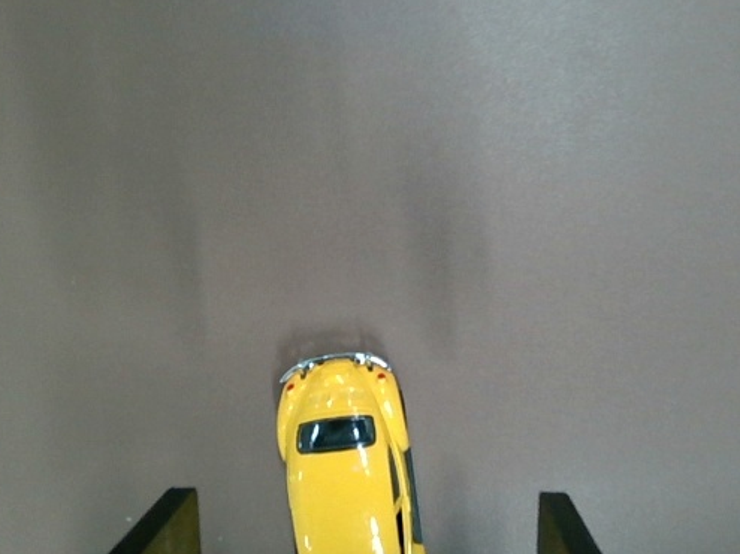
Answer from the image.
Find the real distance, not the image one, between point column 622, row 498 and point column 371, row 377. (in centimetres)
11.0 cm.
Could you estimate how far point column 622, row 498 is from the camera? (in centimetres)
21.5 cm.
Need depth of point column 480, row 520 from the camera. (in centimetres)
22.0 cm.
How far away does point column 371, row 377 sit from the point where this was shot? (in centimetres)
20.5 cm.
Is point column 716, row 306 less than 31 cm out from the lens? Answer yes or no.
Yes.
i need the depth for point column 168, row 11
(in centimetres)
22.0 cm.
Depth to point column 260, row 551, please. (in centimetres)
22.6 cm.
